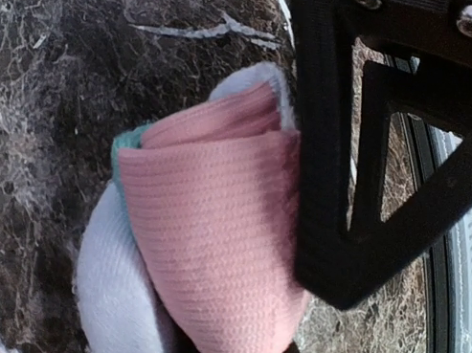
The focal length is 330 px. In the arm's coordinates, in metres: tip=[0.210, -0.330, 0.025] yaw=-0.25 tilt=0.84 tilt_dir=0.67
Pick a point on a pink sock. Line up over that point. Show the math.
Pink sock: at (210, 183)
Where the gripper would land: (214, 322)
Offset right in the image ≈ -0.025 m
Offset up in the image ≈ 0.043 m
Image right, in the arm's axes = (cos(yaw), sin(yaw)) = (cos(-0.25), sin(-0.25)) = (0.969, -0.247)
Image up, in the arm's axes = (-sin(yaw), cos(yaw)) = (0.247, 0.969)
Move = offset right × image right + offset up × image up = -0.025 × (0.969, -0.247) + 0.043 × (0.247, 0.969) = (-0.014, 0.048) m
Target = tip + move = (0.210, -0.330) + (-0.014, 0.048) = (0.196, -0.282) m
Distance to move = √((-0.014)² + 0.048²) = 0.050 m
Already lined up (within 0.02 m)? 0.050 ≥ 0.02, so no
